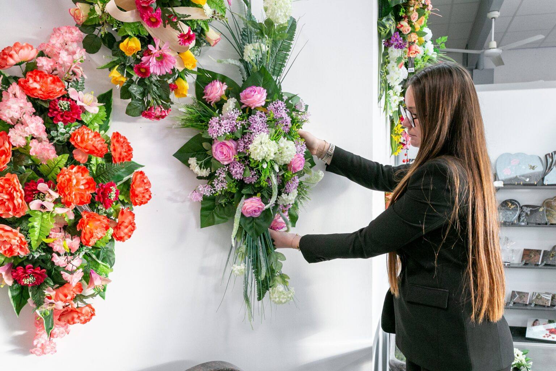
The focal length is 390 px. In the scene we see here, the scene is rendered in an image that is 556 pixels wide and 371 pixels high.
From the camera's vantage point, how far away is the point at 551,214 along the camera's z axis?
4.61m

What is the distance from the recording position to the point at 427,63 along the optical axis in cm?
267

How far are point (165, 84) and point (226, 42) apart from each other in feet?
1.10

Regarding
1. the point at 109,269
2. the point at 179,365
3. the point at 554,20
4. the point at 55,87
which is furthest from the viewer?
the point at 554,20

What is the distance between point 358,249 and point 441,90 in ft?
1.96

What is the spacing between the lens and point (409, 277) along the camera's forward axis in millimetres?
1372

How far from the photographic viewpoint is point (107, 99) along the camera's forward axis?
4.22ft

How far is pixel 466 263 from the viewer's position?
129cm

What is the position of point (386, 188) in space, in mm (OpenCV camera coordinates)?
(438, 12, 1595)

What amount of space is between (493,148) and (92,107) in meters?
4.88

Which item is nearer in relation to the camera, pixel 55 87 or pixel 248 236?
pixel 55 87

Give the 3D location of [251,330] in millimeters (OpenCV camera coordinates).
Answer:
(-108, 584, 1581)

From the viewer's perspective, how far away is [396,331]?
1.46 meters

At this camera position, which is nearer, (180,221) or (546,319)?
(180,221)

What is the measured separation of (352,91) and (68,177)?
41.1 inches

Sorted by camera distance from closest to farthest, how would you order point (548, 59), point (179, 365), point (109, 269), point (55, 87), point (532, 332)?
point (55, 87), point (109, 269), point (179, 365), point (532, 332), point (548, 59)

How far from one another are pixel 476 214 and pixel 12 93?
1391 millimetres

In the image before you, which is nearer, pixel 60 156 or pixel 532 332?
pixel 60 156

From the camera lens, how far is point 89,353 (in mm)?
1395

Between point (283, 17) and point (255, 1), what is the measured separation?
0.27 metres

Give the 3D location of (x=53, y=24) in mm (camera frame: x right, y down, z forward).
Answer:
(-688, -493, 1208)

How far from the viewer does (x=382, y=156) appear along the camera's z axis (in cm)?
227

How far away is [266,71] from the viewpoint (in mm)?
1348
